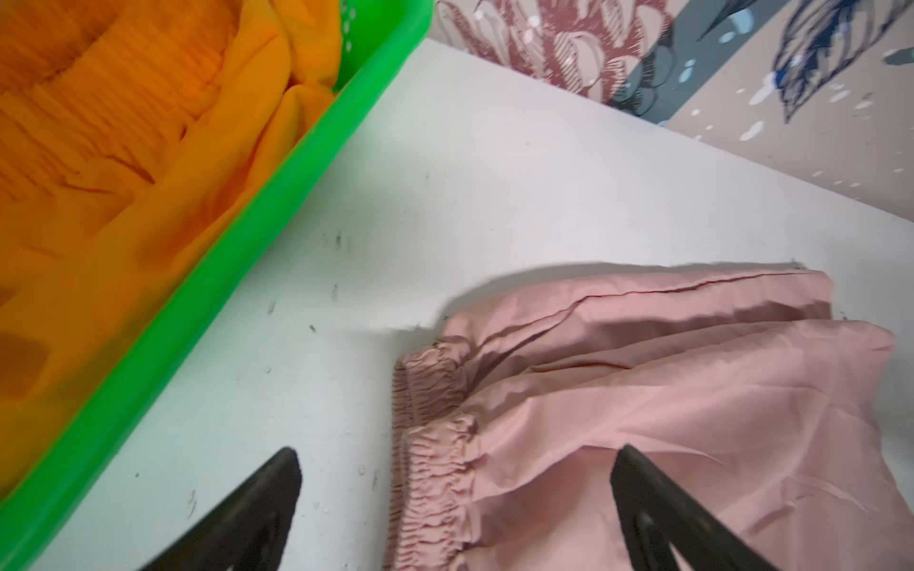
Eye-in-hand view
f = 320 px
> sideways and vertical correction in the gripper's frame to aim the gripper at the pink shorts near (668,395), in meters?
To center the pink shorts near (668,395) on the tool axis, the gripper moves 0.162 m right and 0.094 m down.
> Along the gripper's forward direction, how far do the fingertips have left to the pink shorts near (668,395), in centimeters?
Projected onto the approach axis, the distance from the fingertips to the pink shorts near (668,395) comes to 11.5 cm.
